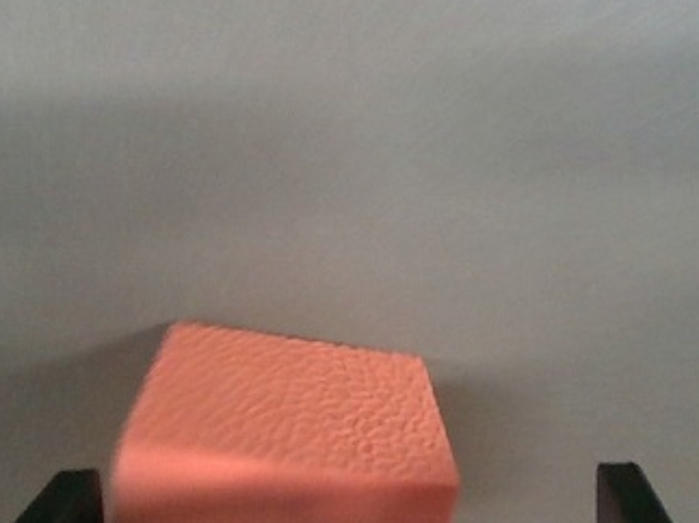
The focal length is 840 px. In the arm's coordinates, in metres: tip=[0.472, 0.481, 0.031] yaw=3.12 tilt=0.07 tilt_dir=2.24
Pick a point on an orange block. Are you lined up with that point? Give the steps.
Orange block: at (288, 502)
Where the gripper would land: (355, 476)
Error right in the image ≈ -0.011 m
Error up in the image ≈ 0.004 m
Image right, in the arm's axes = (cos(yaw), sin(yaw)) = (cos(3.12), sin(3.12)) = (-1.000, 0.022)
Image up, in the arm's axes = (-sin(yaw), cos(yaw)) = (-0.022, -1.000)
Move = error right × image right + error up × image up = -0.011 × (-1.000, 0.022) + 0.004 × (-0.022, -1.000) = (0.011, -0.004) m
Goal = tip + move = (0.472, 0.481) + (0.011, -0.004) = (0.483, 0.477) m
Distance to move = √(0.011² + (-0.004)²) = 0.012 m
Lined up (within 0.02 m)? 0.012 < 0.02, so yes
